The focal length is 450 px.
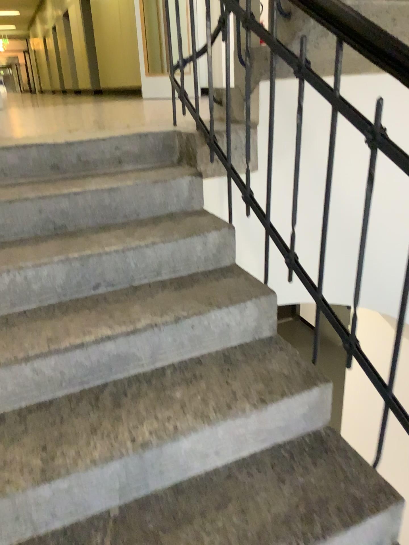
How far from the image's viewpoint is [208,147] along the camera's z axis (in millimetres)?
1837

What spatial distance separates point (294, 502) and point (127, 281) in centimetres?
85

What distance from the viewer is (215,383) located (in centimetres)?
133

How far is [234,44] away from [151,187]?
650 millimetres

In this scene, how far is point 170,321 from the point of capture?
1.38 meters

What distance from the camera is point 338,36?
1019 millimetres

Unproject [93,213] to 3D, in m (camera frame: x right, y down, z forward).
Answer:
(-0.43, -0.21, 1.75)

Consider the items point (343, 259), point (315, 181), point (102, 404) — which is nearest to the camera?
point (102, 404)

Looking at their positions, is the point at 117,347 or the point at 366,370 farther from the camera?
the point at 117,347

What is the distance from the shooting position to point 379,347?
152 inches

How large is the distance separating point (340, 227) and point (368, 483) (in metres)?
1.51

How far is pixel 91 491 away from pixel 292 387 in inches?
23.4

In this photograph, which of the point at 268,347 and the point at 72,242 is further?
the point at 72,242

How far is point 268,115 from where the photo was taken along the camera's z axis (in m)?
1.87

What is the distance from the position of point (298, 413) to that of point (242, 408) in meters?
0.17

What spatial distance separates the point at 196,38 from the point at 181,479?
66.3 inches

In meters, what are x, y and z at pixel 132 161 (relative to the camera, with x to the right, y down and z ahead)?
(-0.32, -0.47, 2.04)

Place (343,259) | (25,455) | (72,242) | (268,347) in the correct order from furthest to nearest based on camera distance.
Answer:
(343,259) > (72,242) > (268,347) > (25,455)

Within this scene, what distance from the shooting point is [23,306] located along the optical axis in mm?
1463

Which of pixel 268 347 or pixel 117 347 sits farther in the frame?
pixel 268 347

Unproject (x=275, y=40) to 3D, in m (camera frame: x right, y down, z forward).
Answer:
(0.21, -0.66, 1.32)

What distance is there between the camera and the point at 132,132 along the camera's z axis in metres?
2.10

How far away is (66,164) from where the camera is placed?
194 centimetres
